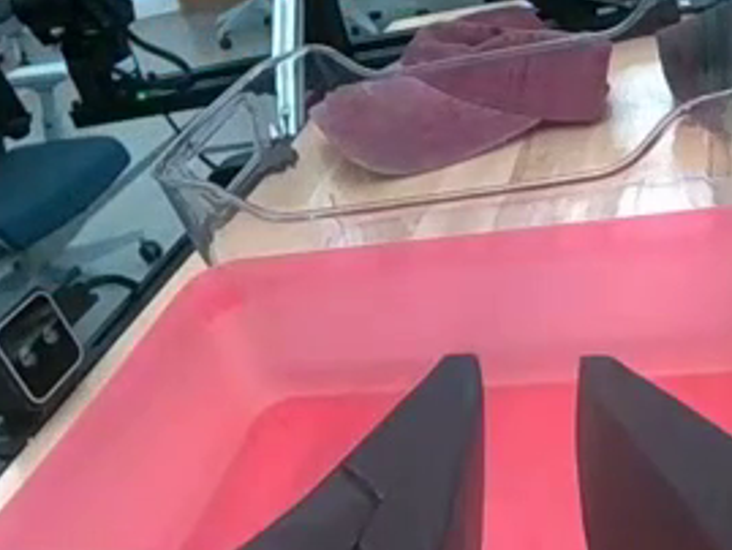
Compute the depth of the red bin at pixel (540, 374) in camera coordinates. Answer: Its depth is about 36 centimetres.
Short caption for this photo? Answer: Gripper over a red bin, maroon cap behind
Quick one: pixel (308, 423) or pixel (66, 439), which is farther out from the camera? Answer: Looks like pixel (308, 423).
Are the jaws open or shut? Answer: Open
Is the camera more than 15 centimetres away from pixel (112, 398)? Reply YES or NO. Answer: YES
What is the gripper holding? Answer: Nothing
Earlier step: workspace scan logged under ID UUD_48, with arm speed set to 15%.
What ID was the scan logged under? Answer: UUD_48
